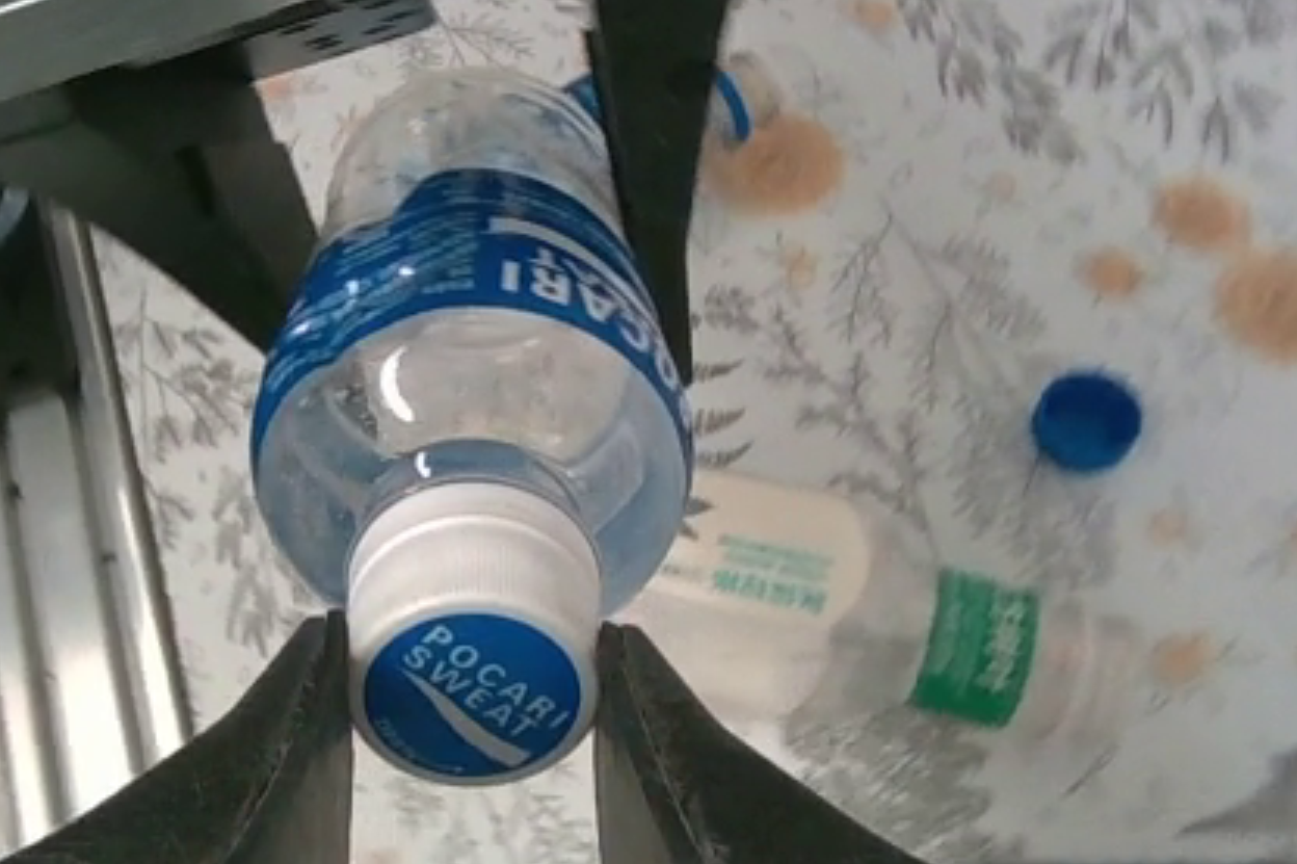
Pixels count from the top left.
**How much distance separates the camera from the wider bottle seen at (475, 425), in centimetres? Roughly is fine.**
~16 cm.

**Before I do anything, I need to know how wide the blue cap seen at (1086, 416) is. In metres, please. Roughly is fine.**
~0.03 m.

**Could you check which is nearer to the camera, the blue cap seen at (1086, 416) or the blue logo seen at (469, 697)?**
The blue logo.

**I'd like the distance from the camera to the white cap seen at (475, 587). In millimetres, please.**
~132 mm.

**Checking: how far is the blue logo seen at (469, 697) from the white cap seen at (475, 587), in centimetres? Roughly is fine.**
~2 cm.

